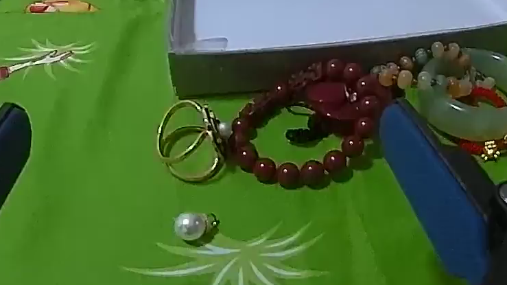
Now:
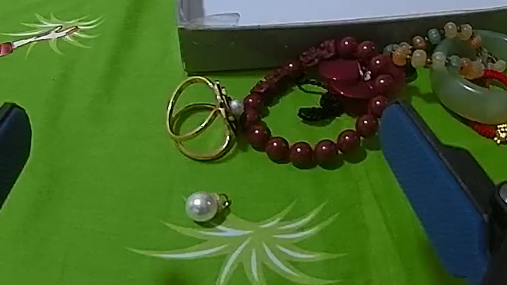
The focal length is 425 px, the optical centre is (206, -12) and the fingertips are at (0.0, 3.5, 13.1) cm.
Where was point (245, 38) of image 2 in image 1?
[234, 62]
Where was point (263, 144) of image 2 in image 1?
[251, 165]
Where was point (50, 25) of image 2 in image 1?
[45, 50]
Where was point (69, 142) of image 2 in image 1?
[64, 168]
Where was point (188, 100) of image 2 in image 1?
[178, 123]
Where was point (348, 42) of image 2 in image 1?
[335, 65]
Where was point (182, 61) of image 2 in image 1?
[173, 85]
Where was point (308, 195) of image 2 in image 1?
[294, 215]
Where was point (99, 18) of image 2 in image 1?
[93, 43]
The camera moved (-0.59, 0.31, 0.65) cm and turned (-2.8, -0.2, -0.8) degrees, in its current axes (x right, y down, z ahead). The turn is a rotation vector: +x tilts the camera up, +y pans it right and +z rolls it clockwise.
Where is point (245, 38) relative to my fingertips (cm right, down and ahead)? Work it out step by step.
Match in image 1: (234, 62)
Lens distortion: small
Corrected for the turn = (234, 62) rotated by (2.8, 0.2, 0.8) degrees = (234, 41)
Disparity in x = 234 − 245 = -11 px
Pixels from centre = 234 − 206 = 28 px
Depth = (focal length × move right − pixels from centre × move ahead) / disparity = (425 × (-0.59) − 28 × 0.65) / (-11) = (-250.75 − 18.2) / (-11) = -268.95 / (-11) = 24.4 cm
Right of the camera = (x − centre x) × depth / focal length = (245 − 206) × 24.4 / 425 = 2.2 cm
Down from the camera = (y − centre y) × depth / focal length = (38 − (-12)) × 24.4 / 425 = 2.9 cm
Offset = (right, down, depth) − fingertips = (2.2, 2.9, 24.4) − (0.0, 3.5, 13.1) = (2.2, -0.6, 11.3) cm
Between the fingers? no
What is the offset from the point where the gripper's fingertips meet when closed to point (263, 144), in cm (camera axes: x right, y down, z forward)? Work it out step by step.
Match in image 1: (251, 165)
Lens distortion: large, but it has little effect on this depth
Corrected for the turn = (251, 165) rotated by (2.8, 0.2, 0.8) degrees = (249, 142)
Disparity in x = 249 − 263 = -14 px
Pixels from centre = 249 − 206 = 43 px
Depth = (focal length × move right − pixels from centre × move ahead) / disparity = (425 × (-0.59) − 43 × 0.65) / (-14) = (-250.75 − 27.95) / (-14) = -278.7 / (-14) = 19.9 cm
Right of the camera ≈ 2.8 cm
Down from the camera ≈ 7.7 cm
Offset = (right, down, depth) − fingertips = (2.8, 7.7, 19.9) − (0.0, 3.5, 13.1) = (2.8, 4.2, 6.8) cm
Between the fingers? no
